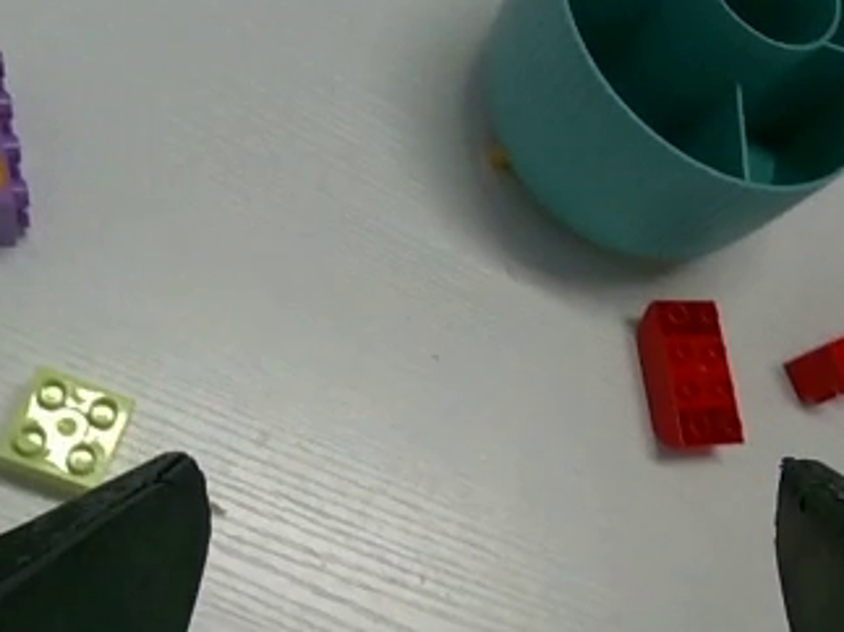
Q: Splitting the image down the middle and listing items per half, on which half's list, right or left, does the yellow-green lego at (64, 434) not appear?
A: right
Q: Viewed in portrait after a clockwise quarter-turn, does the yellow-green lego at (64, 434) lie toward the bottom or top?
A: top
